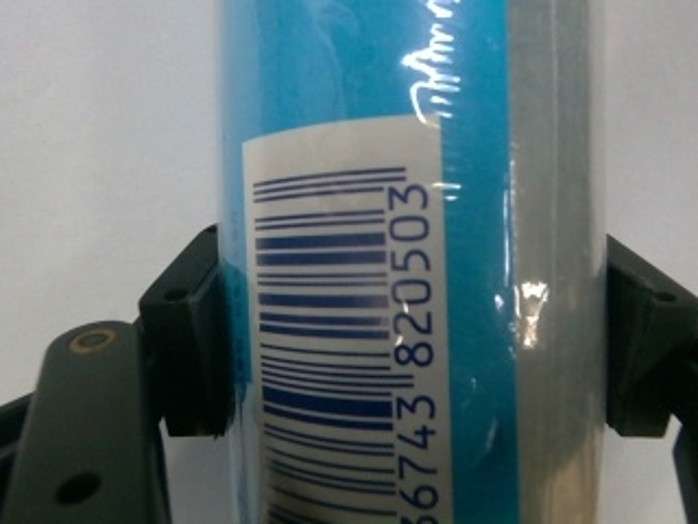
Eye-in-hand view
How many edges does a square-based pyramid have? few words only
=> Eight edges
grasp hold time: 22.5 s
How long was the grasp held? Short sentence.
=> The grasp was held for 22.5 s.
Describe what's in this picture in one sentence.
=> A black two-jaw gripper is holding a blue and clear plastic-wrapped package with a barcode label, over a pale surface.
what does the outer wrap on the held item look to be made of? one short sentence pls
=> It looks like clear, shiny plastic.
Would you say the spot at pixel <169, 210> lies more than 170 mm from where the camera is? True or false?
=> False
Depth reading at the spot at pixel <83, 79>, in millimetres? Roughly is fine.
=> 104
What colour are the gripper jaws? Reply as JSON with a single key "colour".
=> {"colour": "black"}
Tell me the distance from the viewpoint to the tube located at <398, 217>. (Unit: millimetres) Roughly is fine.
=> 64
